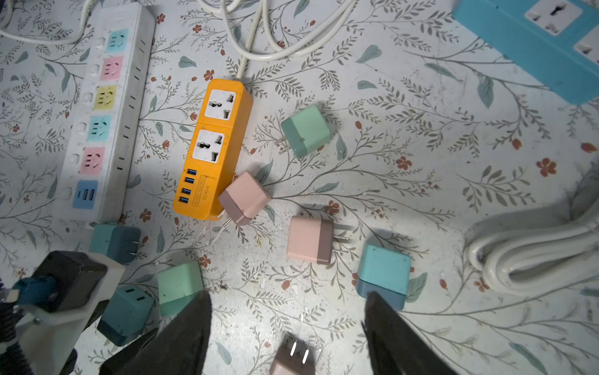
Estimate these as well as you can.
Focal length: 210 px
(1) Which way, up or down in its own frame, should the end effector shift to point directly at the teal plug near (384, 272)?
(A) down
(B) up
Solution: (A) down
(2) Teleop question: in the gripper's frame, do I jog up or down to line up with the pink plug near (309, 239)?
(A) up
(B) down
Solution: (B) down
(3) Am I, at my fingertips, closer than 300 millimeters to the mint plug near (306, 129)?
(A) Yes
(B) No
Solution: (A) Yes
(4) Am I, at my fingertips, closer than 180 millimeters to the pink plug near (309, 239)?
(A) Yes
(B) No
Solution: (A) Yes
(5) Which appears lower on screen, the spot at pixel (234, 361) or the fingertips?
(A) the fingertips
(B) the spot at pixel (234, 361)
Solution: (B) the spot at pixel (234, 361)
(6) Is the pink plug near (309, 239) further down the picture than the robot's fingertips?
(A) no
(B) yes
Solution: (A) no
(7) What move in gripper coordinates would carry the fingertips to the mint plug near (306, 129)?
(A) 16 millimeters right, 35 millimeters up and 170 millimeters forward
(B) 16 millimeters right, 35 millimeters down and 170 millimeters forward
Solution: (A) 16 millimeters right, 35 millimeters up and 170 millimeters forward
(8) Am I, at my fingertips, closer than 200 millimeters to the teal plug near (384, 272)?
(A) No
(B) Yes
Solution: (B) Yes
